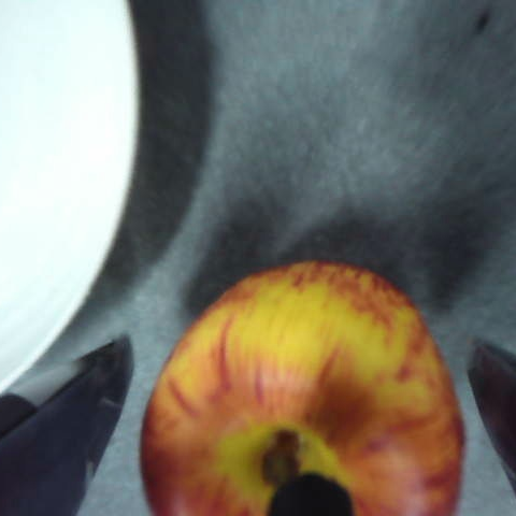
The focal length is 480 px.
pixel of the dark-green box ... Not in this picture
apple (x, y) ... (300, 386)
